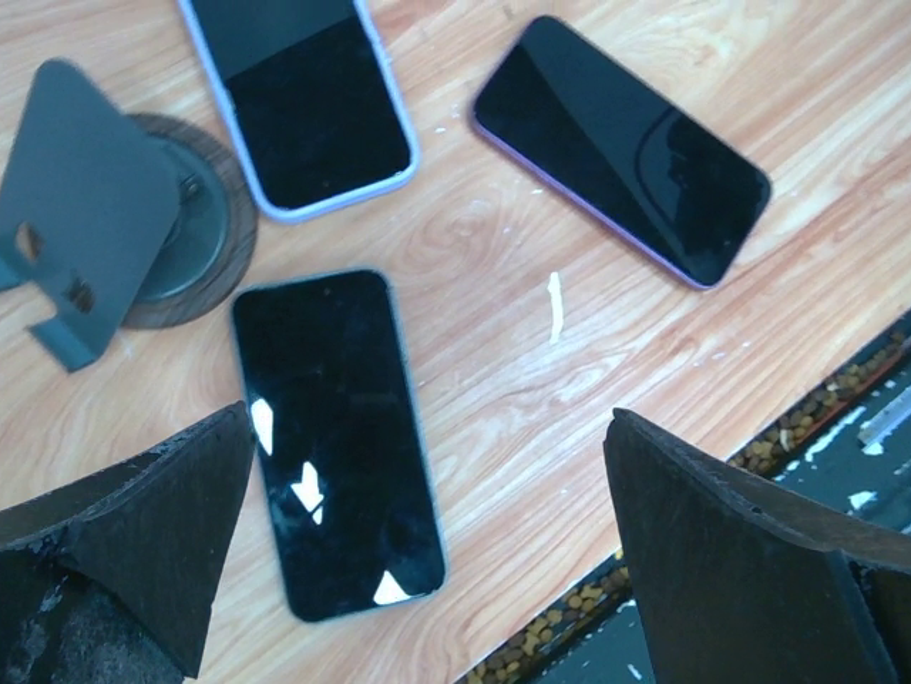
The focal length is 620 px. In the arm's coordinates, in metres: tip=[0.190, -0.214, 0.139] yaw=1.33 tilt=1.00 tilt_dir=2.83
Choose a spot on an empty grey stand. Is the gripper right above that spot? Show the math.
Empty grey stand: pixel (88, 214)
Spot straight below the gripper: (395, 417)
Error right in the image ≈ -0.114 m
Error up in the image ≈ 0.071 m
Image right, in the arm's axes = (cos(yaw), sin(yaw)) = (cos(1.33), sin(1.33)) = (0.238, 0.971)
Image up, in the arm's axes = (-sin(yaw), cos(yaw)) = (-0.971, 0.238)
Move = error right × image right + error up × image up = -0.114 × (0.238, 0.971) + 0.071 × (-0.971, 0.238) = (-0.096, -0.094) m
Goal = tip + move = (0.190, -0.214) + (-0.096, -0.094) = (0.094, -0.308) m
Length of the move = √((-0.096)² + (-0.094)²) = 0.134 m
Lined up (within 0.02 m)? 0.134 ≥ 0.02, so no
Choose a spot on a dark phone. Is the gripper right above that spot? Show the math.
Dark phone: pixel (339, 441)
Spot straight below the gripper: (395, 417)
Error right in the image ≈ -0.023 m
Error up in the image ≈ -0.010 m
Image right, in the arm's axes = (cos(yaw), sin(yaw)) = (cos(1.33), sin(1.33)) = (0.238, 0.971)
Image up, in the arm's axes = (-sin(yaw), cos(yaw)) = (-0.971, 0.238)
Move = error right × image right + error up × image up = -0.023 × (0.238, 0.971) + (-0.010) × (-0.971, 0.238) = (0.004, -0.025) m
Goal = tip + move = (0.190, -0.214) + (0.004, -0.025) = (0.194, -0.239) m
Length of the move = √(0.004² + (-0.025)²) = 0.025 m
Lined up (within 0.02 m)? 0.025 ≥ 0.02, so no
